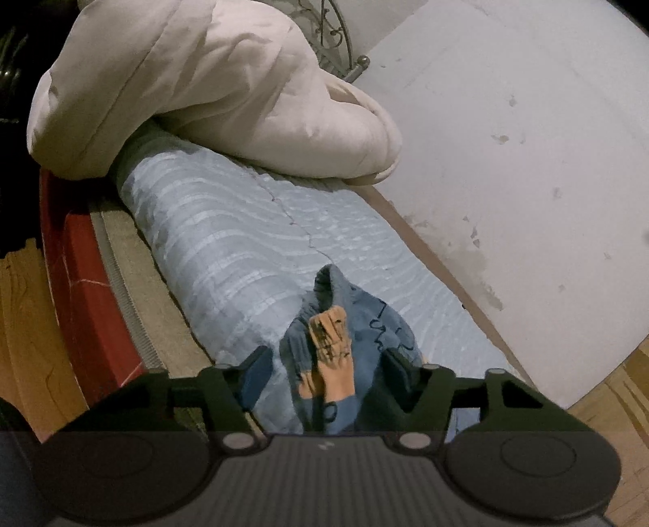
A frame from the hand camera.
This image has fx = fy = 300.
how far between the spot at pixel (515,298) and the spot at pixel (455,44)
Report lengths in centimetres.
149.0
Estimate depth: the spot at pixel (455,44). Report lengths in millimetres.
1245
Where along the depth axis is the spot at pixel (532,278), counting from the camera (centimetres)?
124.5
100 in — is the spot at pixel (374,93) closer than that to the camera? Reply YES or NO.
YES
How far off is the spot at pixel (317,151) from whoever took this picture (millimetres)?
406
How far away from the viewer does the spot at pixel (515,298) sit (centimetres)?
129.6
